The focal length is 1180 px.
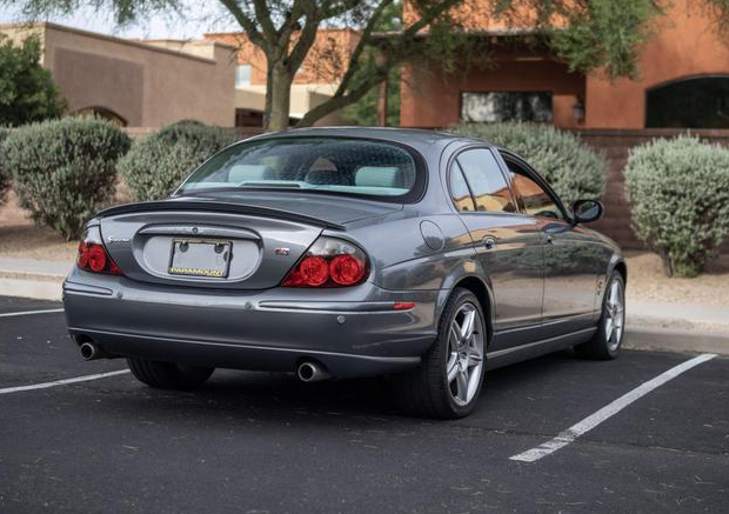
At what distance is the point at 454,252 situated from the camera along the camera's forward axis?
20.9 ft

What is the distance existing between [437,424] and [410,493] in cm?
148

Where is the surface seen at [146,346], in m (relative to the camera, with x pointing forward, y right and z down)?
(6.03, -1.11, 0.46)

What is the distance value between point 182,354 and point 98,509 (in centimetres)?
160

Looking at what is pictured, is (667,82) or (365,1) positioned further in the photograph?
(667,82)

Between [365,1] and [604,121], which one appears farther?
[604,121]

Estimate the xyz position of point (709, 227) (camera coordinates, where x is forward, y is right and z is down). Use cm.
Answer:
(1393, 406, -35)

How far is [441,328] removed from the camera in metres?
6.20

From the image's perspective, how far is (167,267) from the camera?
6.03 meters

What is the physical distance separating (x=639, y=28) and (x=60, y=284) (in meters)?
8.83

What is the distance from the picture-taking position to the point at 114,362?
8328 millimetres

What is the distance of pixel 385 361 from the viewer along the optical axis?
587 centimetres

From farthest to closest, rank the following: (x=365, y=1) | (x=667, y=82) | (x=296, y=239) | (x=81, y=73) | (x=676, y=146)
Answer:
(x=81, y=73) → (x=667, y=82) → (x=365, y=1) → (x=676, y=146) → (x=296, y=239)

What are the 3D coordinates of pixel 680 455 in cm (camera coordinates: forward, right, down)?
(579, 155, 97)

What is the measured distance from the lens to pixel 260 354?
228 inches

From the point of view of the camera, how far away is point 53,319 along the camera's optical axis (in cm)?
1057

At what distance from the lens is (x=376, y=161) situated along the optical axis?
21.9 ft

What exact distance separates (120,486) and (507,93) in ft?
78.8

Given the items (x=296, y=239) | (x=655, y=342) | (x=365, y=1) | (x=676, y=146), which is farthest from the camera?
(x=365, y=1)

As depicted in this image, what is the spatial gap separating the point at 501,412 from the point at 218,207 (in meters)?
2.08

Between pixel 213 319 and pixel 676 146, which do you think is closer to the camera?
pixel 213 319

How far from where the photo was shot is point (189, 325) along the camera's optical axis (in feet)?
19.2

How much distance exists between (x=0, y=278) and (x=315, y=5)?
16.6 feet
